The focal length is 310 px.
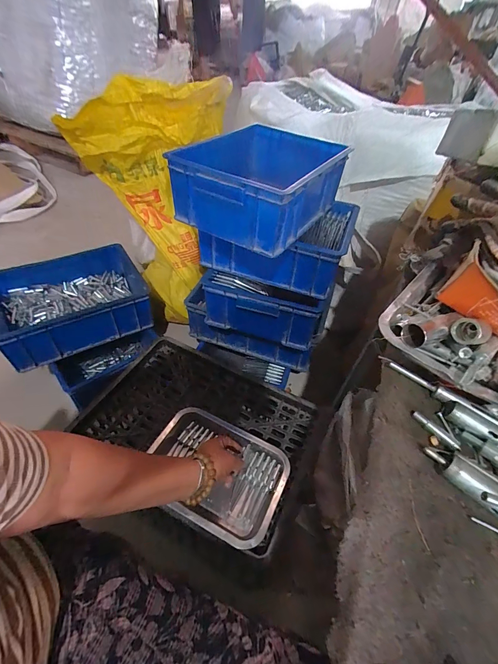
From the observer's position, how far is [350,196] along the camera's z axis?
88.5 centimetres

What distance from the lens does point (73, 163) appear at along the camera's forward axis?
2199 millimetres

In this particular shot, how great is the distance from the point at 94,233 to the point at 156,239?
3.072 feet

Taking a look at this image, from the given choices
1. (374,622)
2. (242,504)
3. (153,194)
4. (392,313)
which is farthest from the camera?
(153,194)

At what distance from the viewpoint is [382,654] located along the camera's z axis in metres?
0.22

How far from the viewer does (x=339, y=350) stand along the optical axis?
115.1 centimetres

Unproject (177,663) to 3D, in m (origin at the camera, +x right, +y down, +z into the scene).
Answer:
(-0.071, 0.327, 0.308)

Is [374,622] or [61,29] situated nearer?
[374,622]

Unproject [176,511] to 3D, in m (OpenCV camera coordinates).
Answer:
(-0.125, 0.312, 0.542)

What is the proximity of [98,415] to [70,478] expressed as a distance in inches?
15.88

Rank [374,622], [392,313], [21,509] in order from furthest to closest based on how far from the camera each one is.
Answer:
[392,313]
[21,509]
[374,622]

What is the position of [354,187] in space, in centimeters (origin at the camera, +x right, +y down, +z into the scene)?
(29.3, -40.2, 86.9)

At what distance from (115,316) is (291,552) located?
2.597 ft

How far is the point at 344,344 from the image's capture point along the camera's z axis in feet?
3.80

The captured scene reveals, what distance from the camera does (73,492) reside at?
0.34m

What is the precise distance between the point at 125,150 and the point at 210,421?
27.97 inches

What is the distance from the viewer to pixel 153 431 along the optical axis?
27.68 inches

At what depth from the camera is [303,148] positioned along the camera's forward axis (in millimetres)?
705

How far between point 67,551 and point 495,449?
48.8cm

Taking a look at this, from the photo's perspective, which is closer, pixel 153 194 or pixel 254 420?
pixel 254 420

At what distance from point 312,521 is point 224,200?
0.79 meters

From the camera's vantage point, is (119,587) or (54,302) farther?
(54,302)

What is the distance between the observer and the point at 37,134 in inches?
86.39
